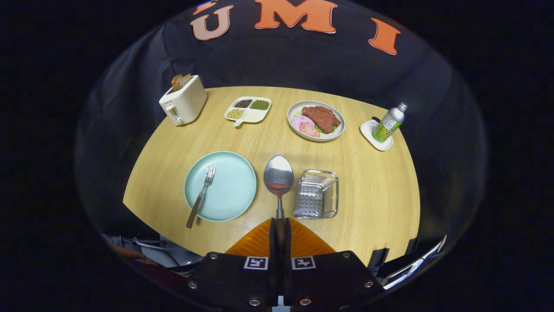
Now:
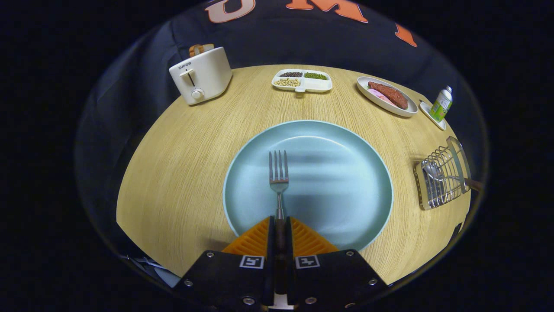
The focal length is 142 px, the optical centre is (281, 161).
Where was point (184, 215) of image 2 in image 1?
[168, 193]
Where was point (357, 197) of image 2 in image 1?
[239, 194]
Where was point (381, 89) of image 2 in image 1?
[311, 115]
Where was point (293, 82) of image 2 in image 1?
[239, 113]
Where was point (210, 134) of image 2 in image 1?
[184, 152]
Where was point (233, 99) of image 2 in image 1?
[201, 125]
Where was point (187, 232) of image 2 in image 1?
[169, 202]
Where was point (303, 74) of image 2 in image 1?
[251, 103]
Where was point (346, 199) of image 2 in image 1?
[233, 194]
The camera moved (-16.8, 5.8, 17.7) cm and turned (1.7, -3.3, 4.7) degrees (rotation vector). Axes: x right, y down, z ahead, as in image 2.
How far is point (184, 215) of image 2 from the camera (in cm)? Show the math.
Match in image 1: (168, 193)
Lens distortion: too large to triangulate
Depth ≈ 15.4 cm
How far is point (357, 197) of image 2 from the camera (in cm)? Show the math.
Match in image 1: (239, 194)
Lens distortion: too large to triangulate
Depth ≈ 15.3 cm
